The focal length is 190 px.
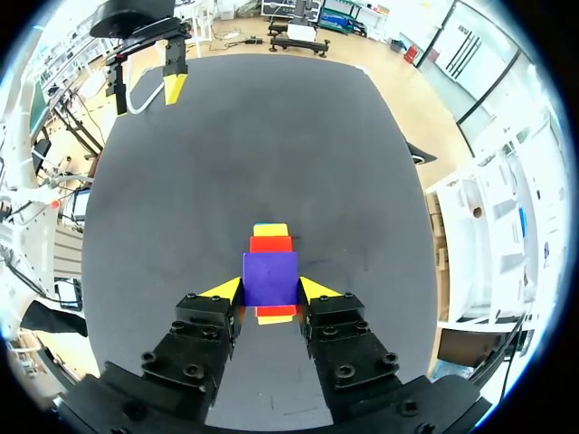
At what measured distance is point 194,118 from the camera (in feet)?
0.993

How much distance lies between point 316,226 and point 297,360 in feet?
0.645

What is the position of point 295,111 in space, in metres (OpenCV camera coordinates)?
(0.034, -0.188, 0.327)

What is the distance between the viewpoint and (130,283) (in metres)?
0.209

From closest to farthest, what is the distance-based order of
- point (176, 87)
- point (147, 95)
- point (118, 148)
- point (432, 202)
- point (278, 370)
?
point (176, 87), point (278, 370), point (118, 148), point (147, 95), point (432, 202)

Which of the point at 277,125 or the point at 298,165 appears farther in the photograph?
the point at 277,125

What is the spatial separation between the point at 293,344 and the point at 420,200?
34.0 centimetres

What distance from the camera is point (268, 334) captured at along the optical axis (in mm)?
213

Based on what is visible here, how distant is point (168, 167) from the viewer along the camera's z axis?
269mm

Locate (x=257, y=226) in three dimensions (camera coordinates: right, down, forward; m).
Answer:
(-0.018, 0.014, 0.169)

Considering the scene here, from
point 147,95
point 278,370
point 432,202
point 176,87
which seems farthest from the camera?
point 432,202

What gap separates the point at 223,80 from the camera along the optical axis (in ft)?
1.120

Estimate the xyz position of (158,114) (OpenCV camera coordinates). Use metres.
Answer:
(-0.244, -0.198, 0.301)

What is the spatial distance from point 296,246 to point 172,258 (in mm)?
173

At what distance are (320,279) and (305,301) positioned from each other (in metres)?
0.166

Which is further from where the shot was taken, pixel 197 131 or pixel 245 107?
pixel 245 107

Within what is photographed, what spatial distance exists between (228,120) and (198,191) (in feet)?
0.464

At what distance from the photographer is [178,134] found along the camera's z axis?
0.290 m

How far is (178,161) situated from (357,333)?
316 mm

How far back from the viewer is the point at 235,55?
1.256 ft

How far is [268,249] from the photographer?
13.3 cm

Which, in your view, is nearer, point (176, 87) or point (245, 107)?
point (176, 87)

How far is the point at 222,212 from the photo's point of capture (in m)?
0.258
